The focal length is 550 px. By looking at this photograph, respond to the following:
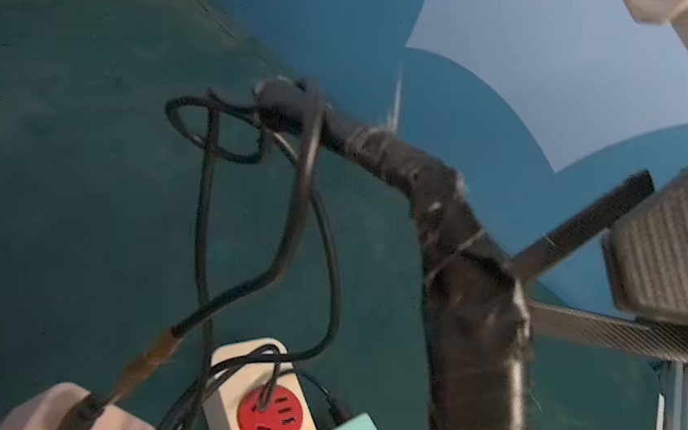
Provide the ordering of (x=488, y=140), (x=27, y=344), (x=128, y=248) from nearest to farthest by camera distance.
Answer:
(x=27, y=344)
(x=128, y=248)
(x=488, y=140)

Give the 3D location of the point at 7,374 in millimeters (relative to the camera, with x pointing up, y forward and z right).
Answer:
(-73, 332, -157)

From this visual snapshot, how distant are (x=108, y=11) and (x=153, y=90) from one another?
87 millimetres

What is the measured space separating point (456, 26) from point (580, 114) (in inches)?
5.72

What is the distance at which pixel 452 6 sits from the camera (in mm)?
511

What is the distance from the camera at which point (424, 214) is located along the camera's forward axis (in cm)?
8.4

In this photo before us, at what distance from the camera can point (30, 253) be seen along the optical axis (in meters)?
0.375

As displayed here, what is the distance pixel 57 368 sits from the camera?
34.2cm

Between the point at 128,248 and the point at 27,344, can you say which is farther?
the point at 128,248

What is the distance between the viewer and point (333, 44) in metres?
0.597

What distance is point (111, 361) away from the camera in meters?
0.352

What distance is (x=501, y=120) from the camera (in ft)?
1.744

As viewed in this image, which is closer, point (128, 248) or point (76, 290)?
point (76, 290)

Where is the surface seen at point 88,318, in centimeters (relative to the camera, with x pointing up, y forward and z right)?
(-5.3, 36.2, -13.4)

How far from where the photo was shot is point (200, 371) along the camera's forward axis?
0.362m

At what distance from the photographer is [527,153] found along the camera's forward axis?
53.1 cm

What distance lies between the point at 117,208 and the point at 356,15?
0.288m

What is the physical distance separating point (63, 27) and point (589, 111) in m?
0.438

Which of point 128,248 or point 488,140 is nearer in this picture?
point 128,248

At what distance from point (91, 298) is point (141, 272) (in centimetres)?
3.0

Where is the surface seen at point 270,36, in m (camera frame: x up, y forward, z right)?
(0.182, 0.634, -0.071)

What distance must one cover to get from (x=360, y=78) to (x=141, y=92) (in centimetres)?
21.0

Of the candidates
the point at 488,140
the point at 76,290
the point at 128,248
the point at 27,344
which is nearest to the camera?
the point at 27,344
